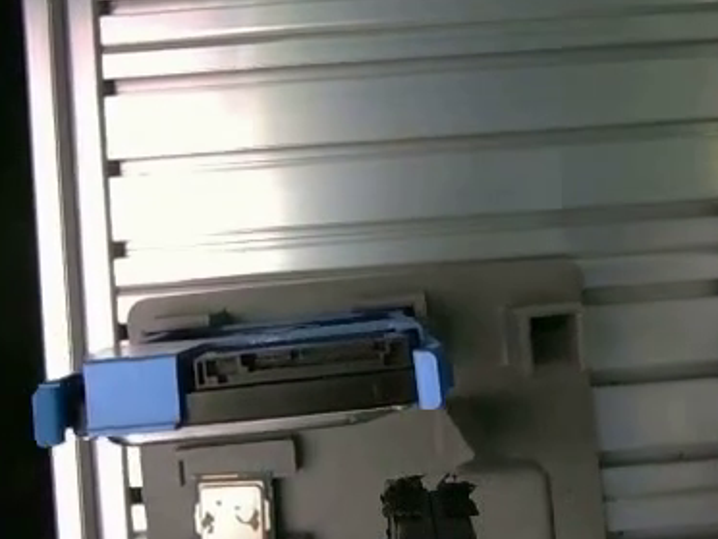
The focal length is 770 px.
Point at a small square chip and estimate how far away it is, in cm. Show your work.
Location: (234, 512)
Edges: (193, 517), (272, 513)
Size in pixels = √((272 - 193)² + (517 - 513)²) = 79 px
Actual size ≈ 3.6 cm
Distance from the camera = focal length × actual size / size in pixels = 770 × 3.6 / 79 = 35.1 cm
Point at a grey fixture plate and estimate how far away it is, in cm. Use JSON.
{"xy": [531, 416], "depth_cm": 36.5}
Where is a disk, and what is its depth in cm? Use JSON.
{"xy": [280, 379], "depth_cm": 21.6}
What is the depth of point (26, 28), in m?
0.368
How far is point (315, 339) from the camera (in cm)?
22.8
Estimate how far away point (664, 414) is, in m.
0.371
